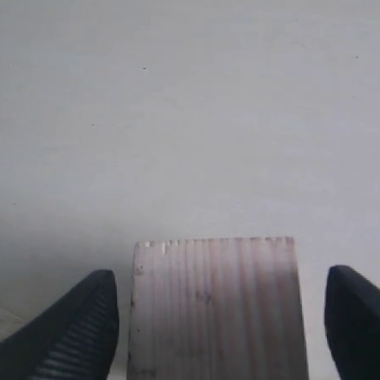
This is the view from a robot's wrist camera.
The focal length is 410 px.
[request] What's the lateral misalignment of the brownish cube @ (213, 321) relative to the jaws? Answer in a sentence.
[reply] That's 0.002 m to the left.
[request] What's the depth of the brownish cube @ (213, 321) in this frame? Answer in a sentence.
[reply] That's 0.108 m.
